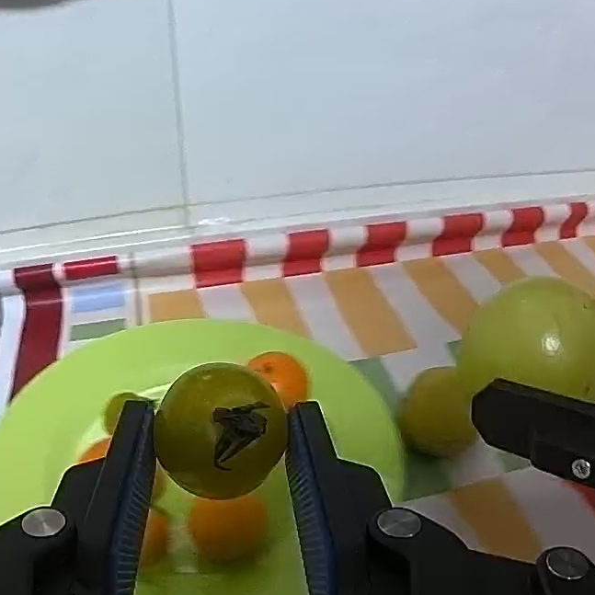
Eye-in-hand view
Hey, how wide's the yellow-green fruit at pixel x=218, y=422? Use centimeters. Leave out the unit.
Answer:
2.7
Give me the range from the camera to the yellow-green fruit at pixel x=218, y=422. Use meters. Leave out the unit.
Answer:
0.109
